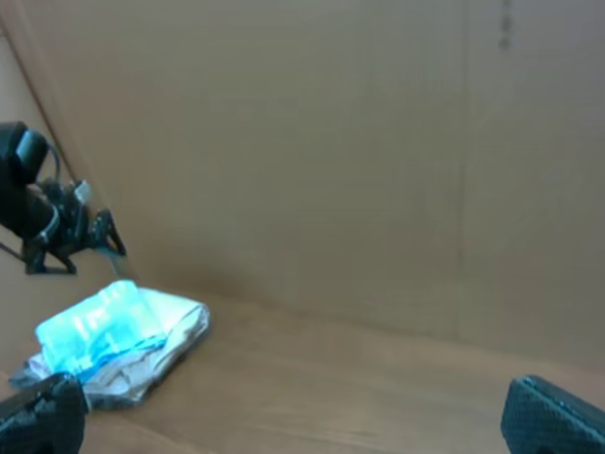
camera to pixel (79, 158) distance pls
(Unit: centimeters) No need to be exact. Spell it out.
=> One hundred eight centimetres.
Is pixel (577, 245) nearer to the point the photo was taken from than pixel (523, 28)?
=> No.
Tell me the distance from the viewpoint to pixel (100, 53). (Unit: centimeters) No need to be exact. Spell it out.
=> Ninety centimetres.
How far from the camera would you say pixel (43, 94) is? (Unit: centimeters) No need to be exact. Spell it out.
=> One hundred three centimetres.
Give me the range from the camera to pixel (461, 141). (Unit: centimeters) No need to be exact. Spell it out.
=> Sixty-nine centimetres.
